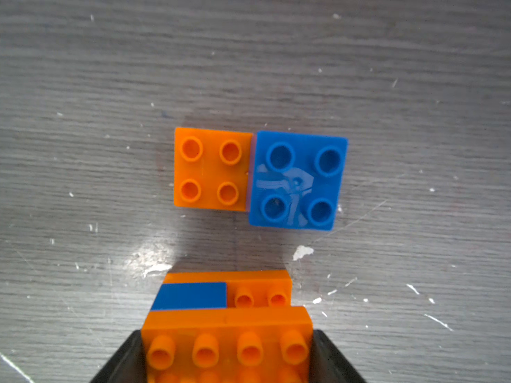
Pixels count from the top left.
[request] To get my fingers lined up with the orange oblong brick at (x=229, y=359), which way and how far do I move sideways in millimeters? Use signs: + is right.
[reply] -2
